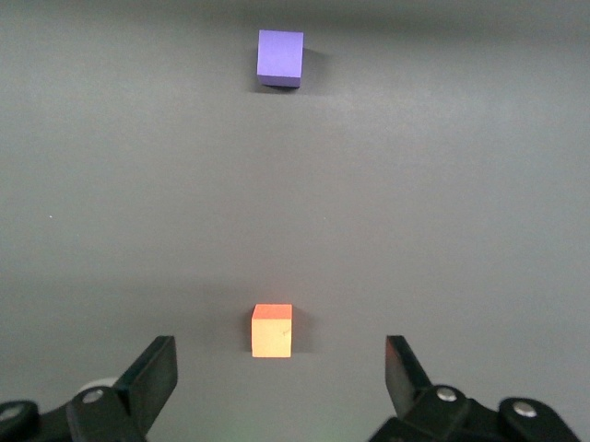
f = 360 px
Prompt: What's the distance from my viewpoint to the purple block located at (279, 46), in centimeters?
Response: Around 48 cm

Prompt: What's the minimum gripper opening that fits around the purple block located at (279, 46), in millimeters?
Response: Around 59 mm

